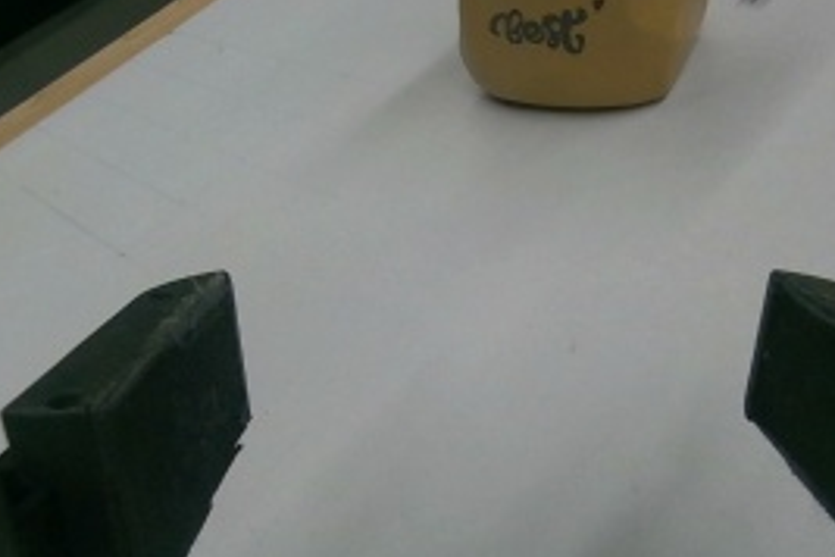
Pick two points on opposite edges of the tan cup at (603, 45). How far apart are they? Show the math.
Physical span: about 7.7 cm
Opposite edges: (461, 45), (692, 45)
Apparent span = 692 - 461 = 231 px
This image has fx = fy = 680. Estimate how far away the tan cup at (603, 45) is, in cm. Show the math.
Distance from the camera = focal length * physical span / apparent span = 680 * 7.7 / 231 = 22.7 cm
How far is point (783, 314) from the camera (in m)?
0.098
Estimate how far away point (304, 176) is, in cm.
25.3
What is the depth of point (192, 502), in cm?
8.6
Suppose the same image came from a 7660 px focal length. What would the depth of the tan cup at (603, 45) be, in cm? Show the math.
Distance from the camera = focal length * physical span / apparent span = 7660 * 7.7 / 231 = 255.3 cm
